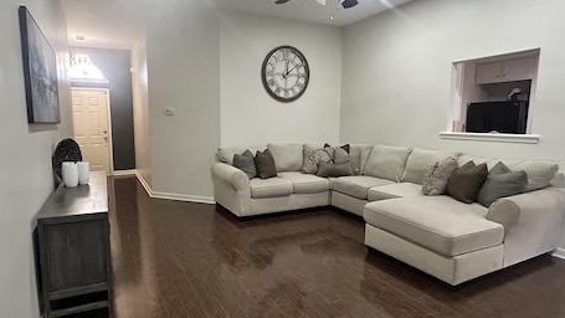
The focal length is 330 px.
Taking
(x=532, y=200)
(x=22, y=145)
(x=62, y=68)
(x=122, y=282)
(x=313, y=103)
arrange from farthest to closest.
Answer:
1. (x=313, y=103)
2. (x=62, y=68)
3. (x=532, y=200)
4. (x=122, y=282)
5. (x=22, y=145)

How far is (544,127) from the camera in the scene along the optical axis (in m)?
3.57

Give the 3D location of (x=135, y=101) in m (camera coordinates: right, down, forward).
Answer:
(-3.10, -1.21, 6.65)

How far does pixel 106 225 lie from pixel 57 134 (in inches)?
64.4

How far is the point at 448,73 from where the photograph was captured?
173 inches

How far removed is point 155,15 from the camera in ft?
15.4

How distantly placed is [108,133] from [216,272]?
5.68 m

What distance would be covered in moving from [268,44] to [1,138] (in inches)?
171

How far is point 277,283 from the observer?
8.74ft

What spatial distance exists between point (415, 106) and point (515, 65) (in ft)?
4.78

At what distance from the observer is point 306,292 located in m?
2.56

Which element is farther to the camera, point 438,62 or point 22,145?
point 438,62

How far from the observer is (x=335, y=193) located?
186 inches

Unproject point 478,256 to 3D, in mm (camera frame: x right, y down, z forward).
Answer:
(1503, 760, 2766)

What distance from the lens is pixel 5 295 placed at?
50.2 inches

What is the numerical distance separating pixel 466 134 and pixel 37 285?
4.49m

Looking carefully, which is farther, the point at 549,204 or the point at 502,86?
the point at 502,86

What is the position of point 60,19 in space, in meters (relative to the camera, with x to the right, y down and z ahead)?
(-2.81, -1.76, 3.89)

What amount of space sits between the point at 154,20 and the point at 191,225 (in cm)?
310

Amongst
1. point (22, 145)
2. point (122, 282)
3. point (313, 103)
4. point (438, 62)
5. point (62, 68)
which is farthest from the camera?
point (313, 103)

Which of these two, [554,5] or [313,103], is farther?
[313,103]

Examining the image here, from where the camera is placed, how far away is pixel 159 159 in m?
5.14

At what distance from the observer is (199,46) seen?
4846 mm
